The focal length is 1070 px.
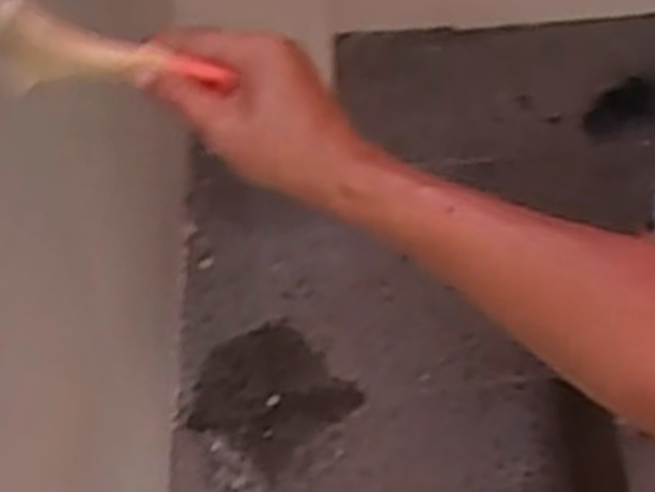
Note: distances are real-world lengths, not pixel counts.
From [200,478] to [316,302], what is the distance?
0.344 meters

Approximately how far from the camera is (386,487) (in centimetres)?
158.4

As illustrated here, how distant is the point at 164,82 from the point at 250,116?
1.95 inches

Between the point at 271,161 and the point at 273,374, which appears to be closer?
the point at 271,161

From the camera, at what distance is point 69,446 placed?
62.58 inches

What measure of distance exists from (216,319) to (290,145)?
4.242 ft

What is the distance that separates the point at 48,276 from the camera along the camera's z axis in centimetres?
157.0

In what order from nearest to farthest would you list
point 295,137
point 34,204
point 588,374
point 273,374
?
point 588,374 → point 295,137 → point 34,204 → point 273,374

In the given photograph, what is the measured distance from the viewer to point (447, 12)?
2259mm

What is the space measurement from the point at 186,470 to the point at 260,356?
0.206 m

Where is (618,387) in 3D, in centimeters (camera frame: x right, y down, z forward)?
(13.5, 6.6, 49.5)

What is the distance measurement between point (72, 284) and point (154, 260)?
173 millimetres

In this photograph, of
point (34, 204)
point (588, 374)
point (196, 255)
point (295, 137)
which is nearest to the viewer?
point (588, 374)

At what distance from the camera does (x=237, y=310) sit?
1836 millimetres

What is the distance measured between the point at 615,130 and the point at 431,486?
782 mm

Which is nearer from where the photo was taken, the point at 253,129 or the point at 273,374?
the point at 253,129

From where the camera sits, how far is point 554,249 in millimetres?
513

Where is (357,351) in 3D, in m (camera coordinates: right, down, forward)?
(0.050, 0.165, 1.727)

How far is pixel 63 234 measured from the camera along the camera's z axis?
1576mm

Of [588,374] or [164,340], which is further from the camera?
[164,340]

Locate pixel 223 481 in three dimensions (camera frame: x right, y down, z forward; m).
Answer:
(-0.144, 0.331, 1.600)

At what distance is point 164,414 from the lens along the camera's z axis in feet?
5.552

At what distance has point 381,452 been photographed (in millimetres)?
1621
